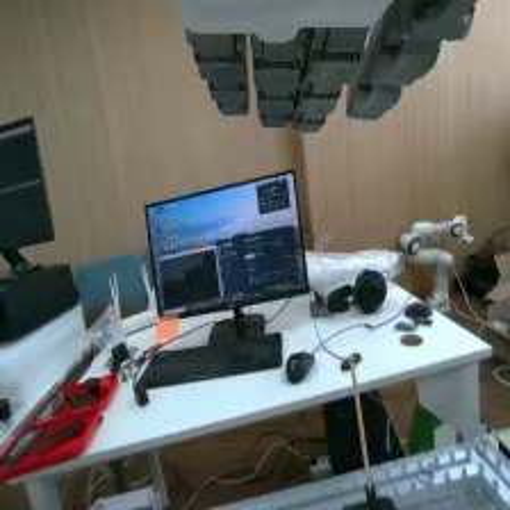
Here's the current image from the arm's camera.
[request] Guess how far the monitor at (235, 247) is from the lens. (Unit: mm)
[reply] Estimated at 1067mm.
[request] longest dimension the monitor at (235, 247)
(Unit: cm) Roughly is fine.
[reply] Somewhere around 53cm.
